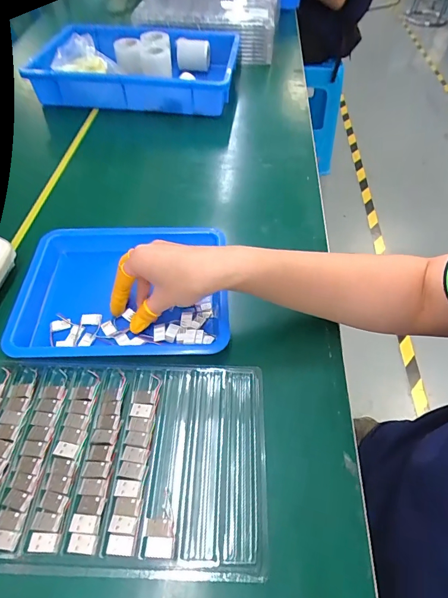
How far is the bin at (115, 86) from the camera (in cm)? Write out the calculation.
Endpoints: (19, 70), (231, 83)
Actual size ≈ 41.4 cm
Size in the image = √((231 − 19)² + (83 − 70)²) = 212 px
Focal length ≈ 370 px
Depth = focal length × actual size ÷ size in the image = 370 × 41.4 ÷ 212 = 72.3 cm
